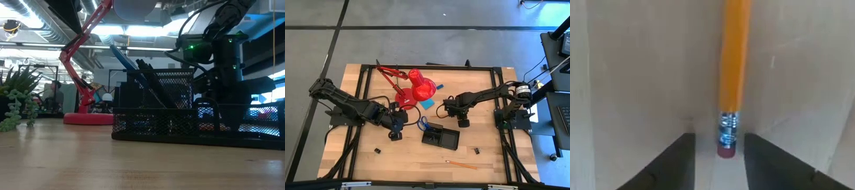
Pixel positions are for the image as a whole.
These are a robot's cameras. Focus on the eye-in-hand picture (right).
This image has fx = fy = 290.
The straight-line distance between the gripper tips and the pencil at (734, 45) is 0.043 metres.
